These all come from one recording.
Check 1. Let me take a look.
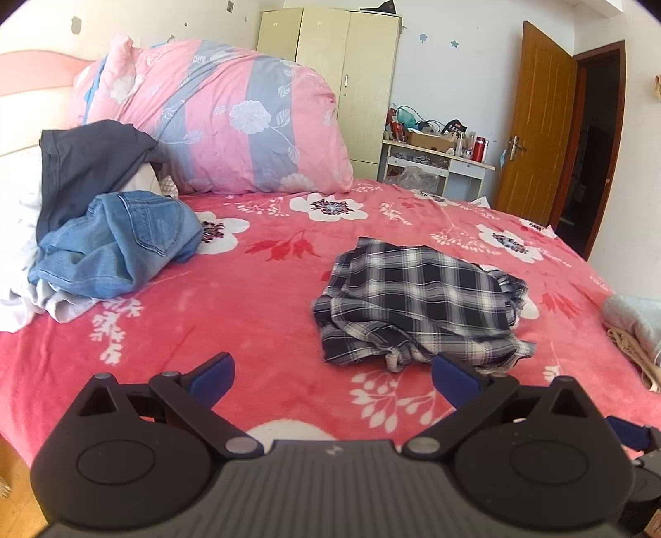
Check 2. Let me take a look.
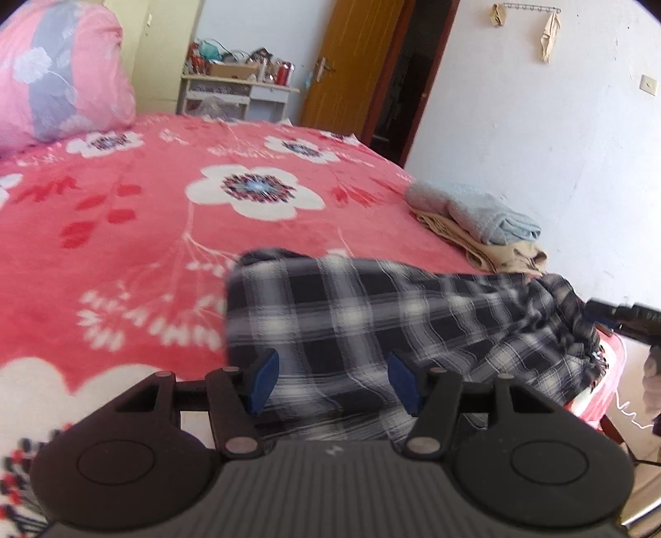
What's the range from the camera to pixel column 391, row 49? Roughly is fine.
84 in
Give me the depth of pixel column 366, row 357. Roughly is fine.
9 in
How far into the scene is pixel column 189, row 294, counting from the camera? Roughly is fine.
10 in
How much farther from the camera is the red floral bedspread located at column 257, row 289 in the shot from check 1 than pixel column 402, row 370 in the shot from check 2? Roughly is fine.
13 in
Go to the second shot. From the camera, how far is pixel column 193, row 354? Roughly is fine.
8 in
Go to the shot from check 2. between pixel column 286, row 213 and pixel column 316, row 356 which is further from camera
pixel column 286, row 213
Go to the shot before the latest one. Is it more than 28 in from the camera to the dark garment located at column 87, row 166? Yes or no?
no
